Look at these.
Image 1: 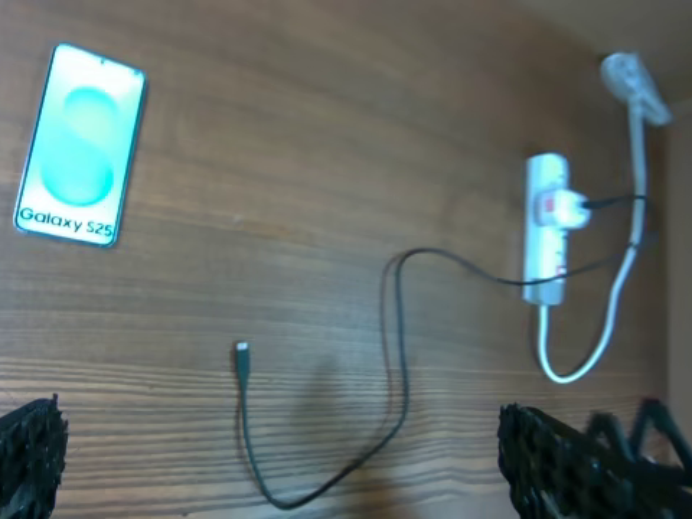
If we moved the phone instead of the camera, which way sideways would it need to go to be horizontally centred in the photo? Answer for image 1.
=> right
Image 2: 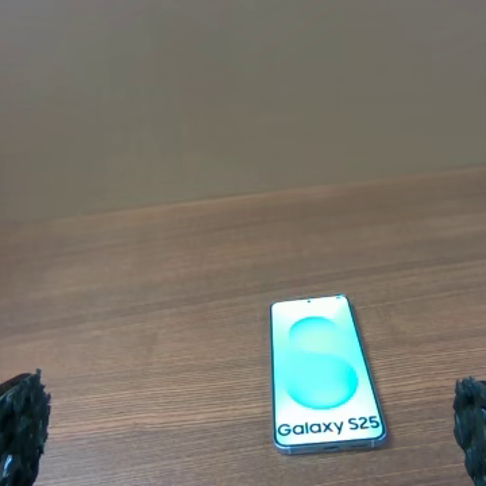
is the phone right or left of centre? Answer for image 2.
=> right
